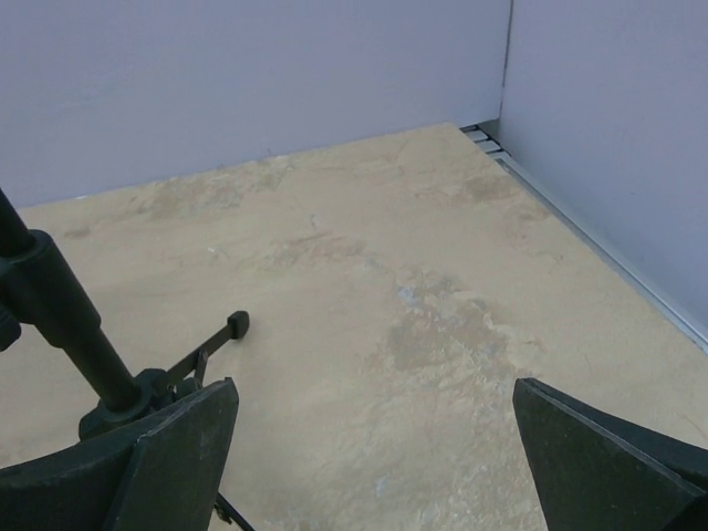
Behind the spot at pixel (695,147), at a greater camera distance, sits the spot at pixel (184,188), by 17.2 cm.
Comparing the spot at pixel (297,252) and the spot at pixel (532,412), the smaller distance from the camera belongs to the spot at pixel (532,412).
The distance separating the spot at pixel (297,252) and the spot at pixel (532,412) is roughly 29.1 cm.
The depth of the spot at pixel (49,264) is 15.5 cm.
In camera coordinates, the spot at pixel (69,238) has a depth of 44.2 cm.
